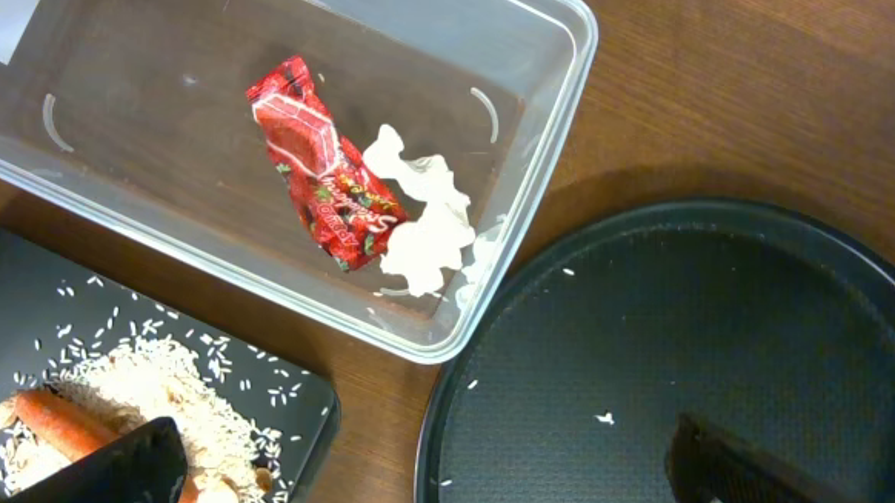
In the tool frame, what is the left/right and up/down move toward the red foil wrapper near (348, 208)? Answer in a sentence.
You'd move 5.1 cm left and 3.3 cm down.
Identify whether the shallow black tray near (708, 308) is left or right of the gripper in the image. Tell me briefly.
Hmm, right.
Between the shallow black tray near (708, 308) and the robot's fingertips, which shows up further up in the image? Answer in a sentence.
The shallow black tray near (708, 308) is further up in the image.
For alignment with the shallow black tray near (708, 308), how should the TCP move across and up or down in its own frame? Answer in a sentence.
Shift 18.2 cm right and 9.6 cm down.
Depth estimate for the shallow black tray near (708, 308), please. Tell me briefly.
Estimated at 32.5 cm.
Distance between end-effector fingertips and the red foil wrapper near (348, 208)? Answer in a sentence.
I'd put it at 23.3 cm.
